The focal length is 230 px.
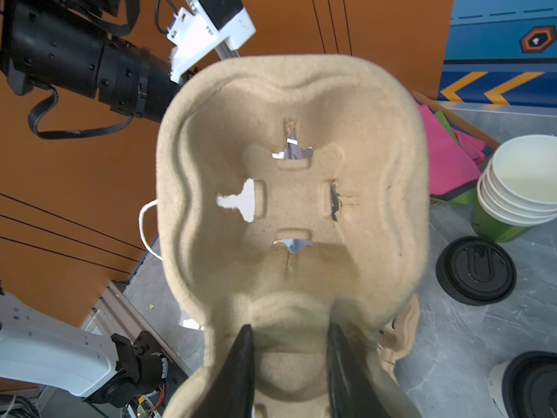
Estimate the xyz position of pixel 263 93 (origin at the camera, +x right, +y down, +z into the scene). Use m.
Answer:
(-0.006, -0.041, 0.089)

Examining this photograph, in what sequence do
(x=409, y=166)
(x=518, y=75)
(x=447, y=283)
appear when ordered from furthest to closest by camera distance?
1. (x=518, y=75)
2. (x=447, y=283)
3. (x=409, y=166)

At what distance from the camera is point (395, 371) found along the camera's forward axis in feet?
1.16

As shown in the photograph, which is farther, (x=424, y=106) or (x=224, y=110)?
(x=424, y=106)

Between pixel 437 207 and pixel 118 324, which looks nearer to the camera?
pixel 437 207

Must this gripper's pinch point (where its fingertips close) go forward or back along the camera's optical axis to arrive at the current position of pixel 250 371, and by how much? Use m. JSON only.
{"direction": "back", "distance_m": 0.019}

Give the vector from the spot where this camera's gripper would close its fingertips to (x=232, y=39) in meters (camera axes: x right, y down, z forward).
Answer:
(-0.046, -0.194, 0.119)

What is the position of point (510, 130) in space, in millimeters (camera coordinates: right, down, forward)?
(450, -142, 425)

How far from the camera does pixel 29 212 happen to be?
533 mm

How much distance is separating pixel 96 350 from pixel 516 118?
83.0 centimetres

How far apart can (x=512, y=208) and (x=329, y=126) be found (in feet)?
1.00

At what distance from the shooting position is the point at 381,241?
9.1 cm

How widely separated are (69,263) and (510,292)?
89.0cm

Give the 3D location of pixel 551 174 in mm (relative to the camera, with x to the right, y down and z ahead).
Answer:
(301, -35, 240)

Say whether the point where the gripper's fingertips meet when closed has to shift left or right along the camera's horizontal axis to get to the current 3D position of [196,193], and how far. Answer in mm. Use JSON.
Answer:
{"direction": "left", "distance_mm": 37}

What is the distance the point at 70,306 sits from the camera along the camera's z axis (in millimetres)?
649

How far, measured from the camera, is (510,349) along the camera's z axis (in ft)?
1.01

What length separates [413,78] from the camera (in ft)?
1.74

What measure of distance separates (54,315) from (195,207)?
791 millimetres

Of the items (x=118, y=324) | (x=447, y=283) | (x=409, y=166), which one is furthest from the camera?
(x=118, y=324)

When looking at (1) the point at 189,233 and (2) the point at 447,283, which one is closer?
(1) the point at 189,233

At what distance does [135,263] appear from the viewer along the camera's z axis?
74.6 centimetres

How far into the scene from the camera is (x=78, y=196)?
58.8 centimetres

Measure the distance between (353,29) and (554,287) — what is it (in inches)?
22.40

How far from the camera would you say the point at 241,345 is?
0.08 meters

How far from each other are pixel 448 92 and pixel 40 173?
916 mm

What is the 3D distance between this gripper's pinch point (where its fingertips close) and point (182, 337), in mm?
528
